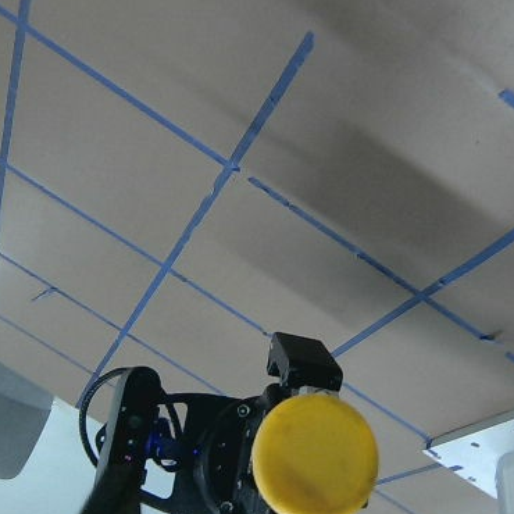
Q: If the jaws kept going straight ahead, would they pass within 20 millimeters of the yellow button?
A) No
B) Yes
A: A
Q: Moving forward 230 millimeters along where it's aimed, does the hand stay short of the yellow button?
A) No
B) Yes
A: A
